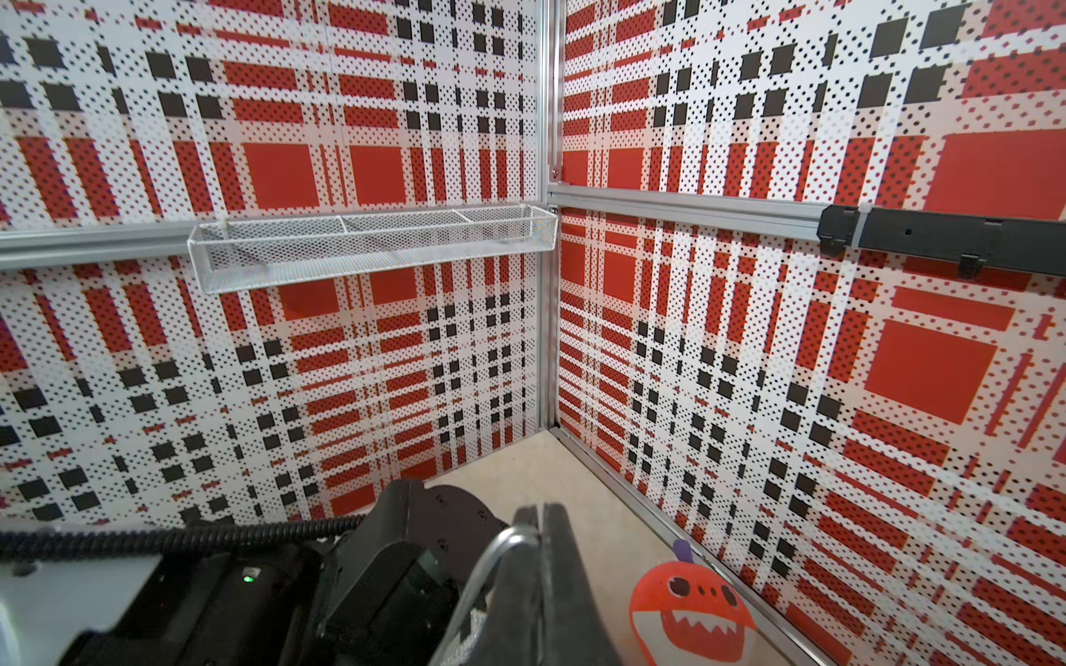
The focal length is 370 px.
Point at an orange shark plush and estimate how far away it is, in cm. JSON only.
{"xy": [694, 627], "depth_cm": 37.4}
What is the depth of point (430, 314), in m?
0.642
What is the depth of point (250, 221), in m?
0.443
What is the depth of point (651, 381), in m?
0.602
